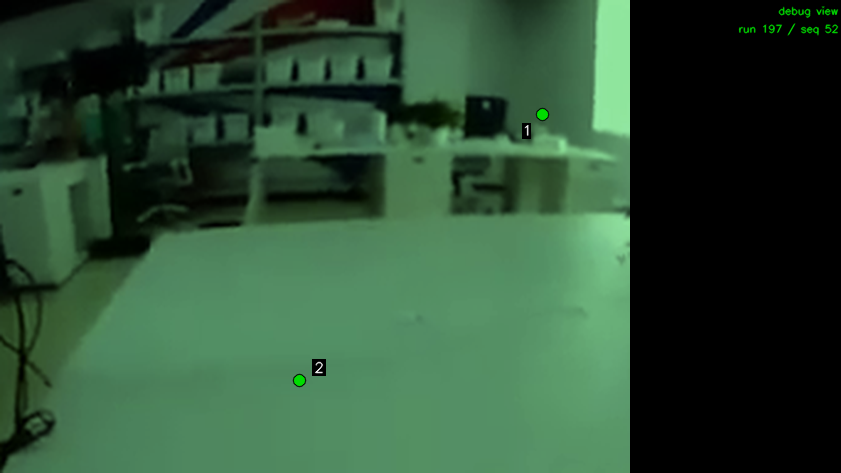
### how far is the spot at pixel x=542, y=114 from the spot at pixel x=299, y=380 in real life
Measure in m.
I'd say 5.29 m.

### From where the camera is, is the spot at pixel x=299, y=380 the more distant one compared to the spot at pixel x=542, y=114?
No.

